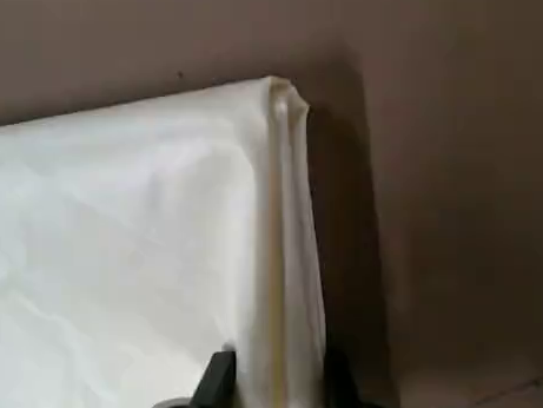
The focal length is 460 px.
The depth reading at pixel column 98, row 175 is 16 centimeters.
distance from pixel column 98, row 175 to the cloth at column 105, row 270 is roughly 3 centimeters
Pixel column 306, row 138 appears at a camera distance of 14 centimeters.
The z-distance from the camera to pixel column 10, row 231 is 18 centimeters.
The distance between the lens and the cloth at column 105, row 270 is 17 centimeters.
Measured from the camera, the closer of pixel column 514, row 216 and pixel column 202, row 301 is pixel column 514, row 216.
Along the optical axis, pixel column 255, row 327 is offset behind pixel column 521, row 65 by 2 centimeters.
